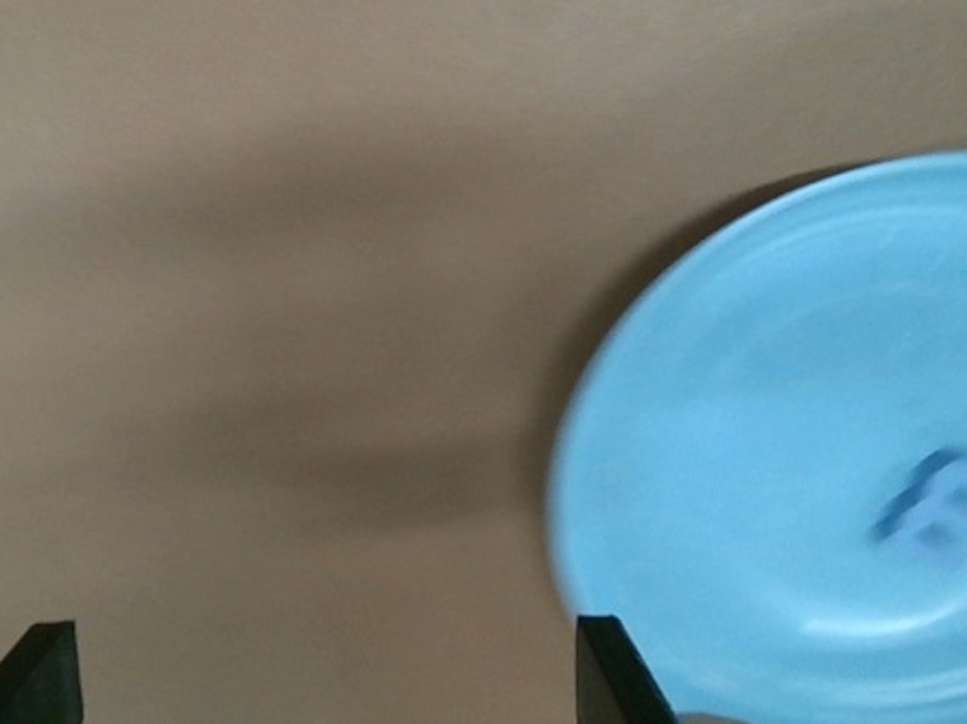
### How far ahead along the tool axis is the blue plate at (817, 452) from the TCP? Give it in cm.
8.4 cm

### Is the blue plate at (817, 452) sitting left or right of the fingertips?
Right

